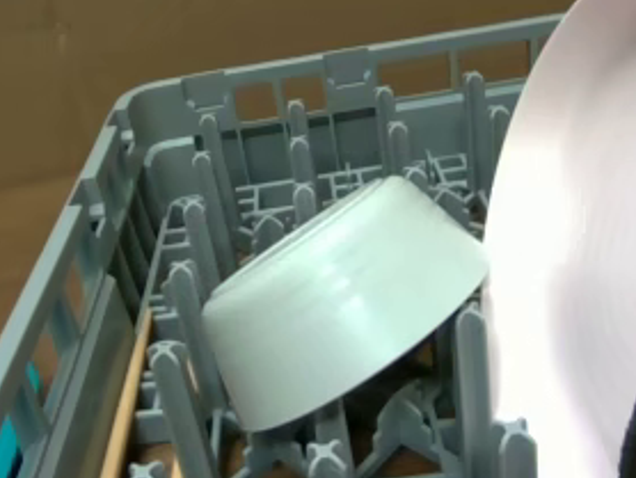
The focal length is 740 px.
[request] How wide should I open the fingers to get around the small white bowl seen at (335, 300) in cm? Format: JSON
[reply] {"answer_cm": 5.1}
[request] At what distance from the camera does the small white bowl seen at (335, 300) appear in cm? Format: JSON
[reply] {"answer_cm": 23.8}
